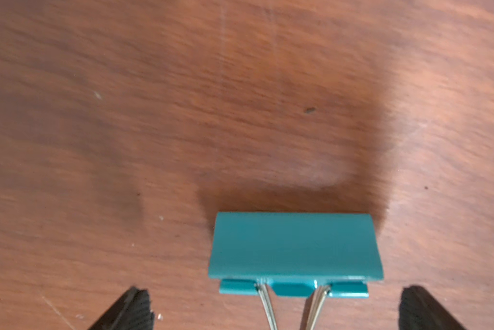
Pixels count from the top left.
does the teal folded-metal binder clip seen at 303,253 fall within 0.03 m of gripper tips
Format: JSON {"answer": true}
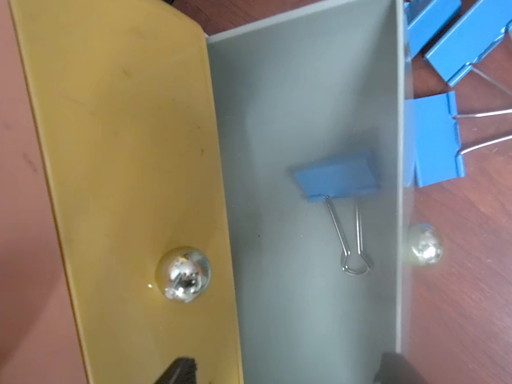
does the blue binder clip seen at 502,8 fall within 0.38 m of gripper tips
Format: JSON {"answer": true}
